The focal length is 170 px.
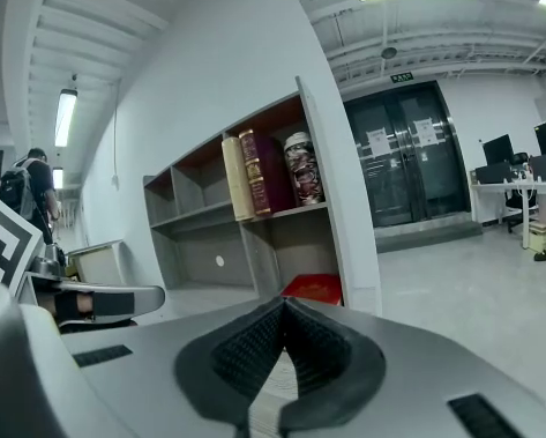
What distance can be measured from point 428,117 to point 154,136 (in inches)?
142.43

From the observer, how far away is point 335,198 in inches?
16.26

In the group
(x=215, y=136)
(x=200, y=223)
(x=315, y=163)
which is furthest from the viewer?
(x=200, y=223)

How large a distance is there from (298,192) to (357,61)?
267.3 centimetres

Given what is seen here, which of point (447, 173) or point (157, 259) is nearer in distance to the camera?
point (157, 259)

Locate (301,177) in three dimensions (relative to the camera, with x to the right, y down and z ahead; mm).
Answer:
(72, -106, 430)

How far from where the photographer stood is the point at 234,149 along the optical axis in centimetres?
43.4

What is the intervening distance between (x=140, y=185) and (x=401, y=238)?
3.319 metres

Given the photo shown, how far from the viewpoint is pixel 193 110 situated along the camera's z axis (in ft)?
2.370

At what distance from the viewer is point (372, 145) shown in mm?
2567

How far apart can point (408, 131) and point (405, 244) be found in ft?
6.138

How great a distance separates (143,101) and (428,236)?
145.83 inches

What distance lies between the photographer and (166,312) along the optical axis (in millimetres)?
560

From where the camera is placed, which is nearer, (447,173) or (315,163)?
(315,163)

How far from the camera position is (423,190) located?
7.279ft

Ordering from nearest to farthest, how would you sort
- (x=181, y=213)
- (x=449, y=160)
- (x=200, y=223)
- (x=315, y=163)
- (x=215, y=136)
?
(x=315, y=163) → (x=215, y=136) → (x=181, y=213) → (x=200, y=223) → (x=449, y=160)

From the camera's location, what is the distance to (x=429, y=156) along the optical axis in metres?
2.071

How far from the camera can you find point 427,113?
6.371ft

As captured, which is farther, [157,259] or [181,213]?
[157,259]

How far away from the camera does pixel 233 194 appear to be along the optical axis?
1.481 ft

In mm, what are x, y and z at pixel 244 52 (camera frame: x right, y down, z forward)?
(-137, -688, 554)

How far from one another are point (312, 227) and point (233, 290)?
0.407 metres

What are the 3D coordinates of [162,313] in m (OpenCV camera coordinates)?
(-0.410, 0.347, 0.551)
